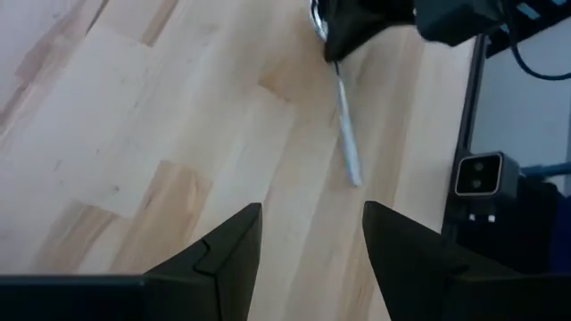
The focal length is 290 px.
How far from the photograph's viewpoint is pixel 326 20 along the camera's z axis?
0.870 ft

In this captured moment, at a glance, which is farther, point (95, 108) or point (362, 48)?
point (362, 48)

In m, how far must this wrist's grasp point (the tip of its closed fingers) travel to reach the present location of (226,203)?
0.14

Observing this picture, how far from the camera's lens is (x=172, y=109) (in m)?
0.23

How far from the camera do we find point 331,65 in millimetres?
286

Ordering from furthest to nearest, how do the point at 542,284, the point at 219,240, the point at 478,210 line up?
the point at 478,210
the point at 219,240
the point at 542,284

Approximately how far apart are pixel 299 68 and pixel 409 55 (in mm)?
141

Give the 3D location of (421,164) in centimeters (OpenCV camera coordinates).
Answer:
(14.0, 0.1, 30.3)

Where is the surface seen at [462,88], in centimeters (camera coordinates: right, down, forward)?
(20.9, -8.9, 34.4)

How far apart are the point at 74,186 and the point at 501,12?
11.75 inches

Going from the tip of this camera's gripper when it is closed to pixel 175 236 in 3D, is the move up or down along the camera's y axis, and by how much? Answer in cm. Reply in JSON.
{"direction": "down", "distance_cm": 3.6}

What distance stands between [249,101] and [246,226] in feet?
0.60

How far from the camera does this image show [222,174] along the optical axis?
0.23 meters

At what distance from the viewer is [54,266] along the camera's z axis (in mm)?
187

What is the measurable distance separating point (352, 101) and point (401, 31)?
11.6cm

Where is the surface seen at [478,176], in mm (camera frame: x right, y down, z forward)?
(187, 14, 281)

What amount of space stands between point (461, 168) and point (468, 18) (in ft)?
0.58

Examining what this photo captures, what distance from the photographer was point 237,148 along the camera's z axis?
9.48 inches

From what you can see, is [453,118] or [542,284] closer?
[542,284]

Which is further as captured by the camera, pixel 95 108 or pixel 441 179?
pixel 441 179

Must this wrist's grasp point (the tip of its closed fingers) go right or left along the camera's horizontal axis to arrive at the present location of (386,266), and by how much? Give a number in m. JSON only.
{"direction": "right", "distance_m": 0.020}

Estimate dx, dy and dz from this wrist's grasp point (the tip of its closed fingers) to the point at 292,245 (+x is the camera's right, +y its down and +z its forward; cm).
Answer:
(-0.7, 5.0, 13.2)

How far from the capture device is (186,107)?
233mm

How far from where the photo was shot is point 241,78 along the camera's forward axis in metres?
0.25

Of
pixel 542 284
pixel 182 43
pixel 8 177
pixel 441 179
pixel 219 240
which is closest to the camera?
pixel 542 284

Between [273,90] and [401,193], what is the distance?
16.0 cm

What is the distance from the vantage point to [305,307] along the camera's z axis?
0.776 ft
